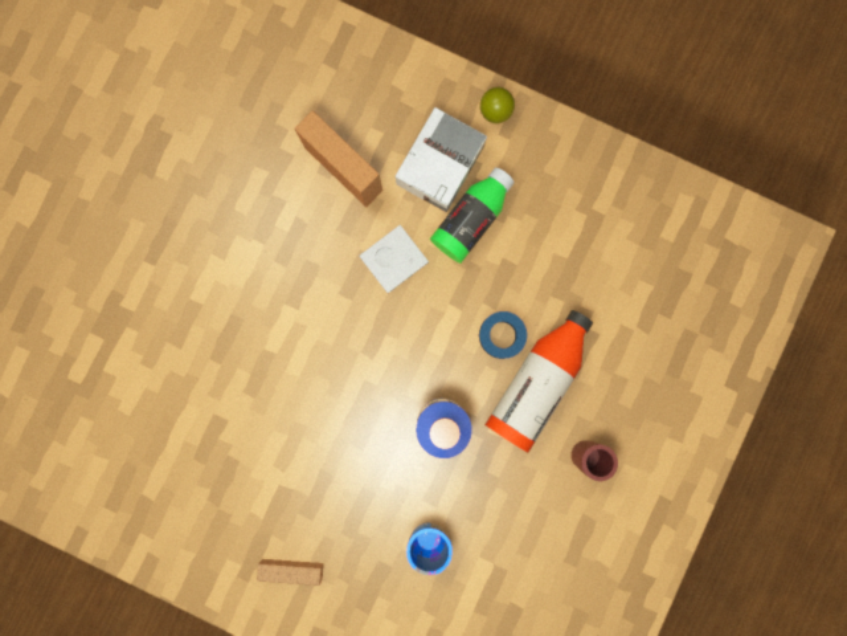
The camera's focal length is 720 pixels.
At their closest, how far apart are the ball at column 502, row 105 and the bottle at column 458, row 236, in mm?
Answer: 57
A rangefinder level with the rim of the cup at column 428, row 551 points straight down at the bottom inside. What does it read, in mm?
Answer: 64
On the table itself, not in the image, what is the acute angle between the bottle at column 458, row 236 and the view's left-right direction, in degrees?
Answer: 52
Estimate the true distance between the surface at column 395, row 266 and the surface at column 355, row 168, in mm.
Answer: 130
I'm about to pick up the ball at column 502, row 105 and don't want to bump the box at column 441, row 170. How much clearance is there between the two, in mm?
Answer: 24
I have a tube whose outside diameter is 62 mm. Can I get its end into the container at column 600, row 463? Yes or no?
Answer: No
